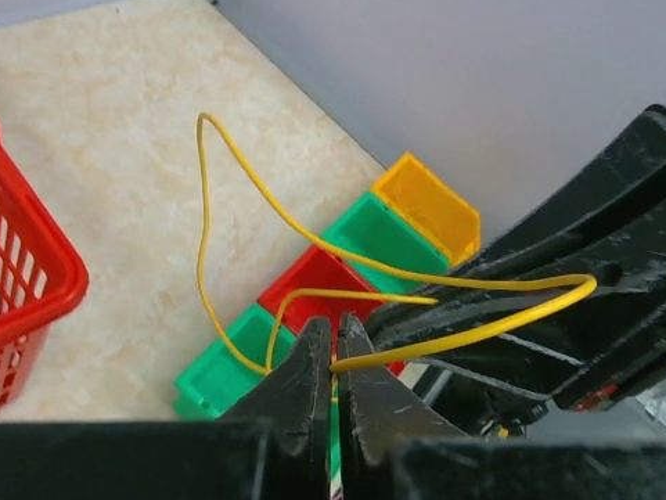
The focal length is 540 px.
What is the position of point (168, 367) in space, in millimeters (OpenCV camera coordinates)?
(-172, 122, 559)

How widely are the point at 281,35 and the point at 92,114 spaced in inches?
15.79

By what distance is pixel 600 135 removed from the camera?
2.432 feet

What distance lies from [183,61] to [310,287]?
0.412 meters

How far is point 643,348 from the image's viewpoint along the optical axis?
0.601ft

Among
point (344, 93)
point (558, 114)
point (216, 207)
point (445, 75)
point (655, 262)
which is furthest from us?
point (344, 93)

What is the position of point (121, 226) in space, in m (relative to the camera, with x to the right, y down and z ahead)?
(-0.245, -0.027, 0.625)

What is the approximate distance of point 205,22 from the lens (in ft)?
2.918

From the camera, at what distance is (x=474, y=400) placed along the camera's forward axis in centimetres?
63.6

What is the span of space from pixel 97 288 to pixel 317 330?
50.8cm

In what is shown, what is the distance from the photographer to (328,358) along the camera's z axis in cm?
11.0

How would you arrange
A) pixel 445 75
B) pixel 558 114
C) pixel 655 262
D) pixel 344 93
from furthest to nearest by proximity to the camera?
pixel 344 93 → pixel 445 75 → pixel 558 114 → pixel 655 262

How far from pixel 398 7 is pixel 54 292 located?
2.257ft

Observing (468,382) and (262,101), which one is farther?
(262,101)

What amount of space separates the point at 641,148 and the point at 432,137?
72.9 cm

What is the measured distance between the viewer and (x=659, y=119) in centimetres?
17.8

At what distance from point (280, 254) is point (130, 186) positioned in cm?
20.1

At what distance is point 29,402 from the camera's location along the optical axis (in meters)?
0.489

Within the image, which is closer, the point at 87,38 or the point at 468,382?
the point at 468,382

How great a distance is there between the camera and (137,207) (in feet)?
2.126

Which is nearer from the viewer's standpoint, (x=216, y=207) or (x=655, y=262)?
(x=655, y=262)

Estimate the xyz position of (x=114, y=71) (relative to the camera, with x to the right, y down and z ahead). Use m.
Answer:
(-0.303, -0.247, 0.748)

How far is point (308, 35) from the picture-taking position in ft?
3.052
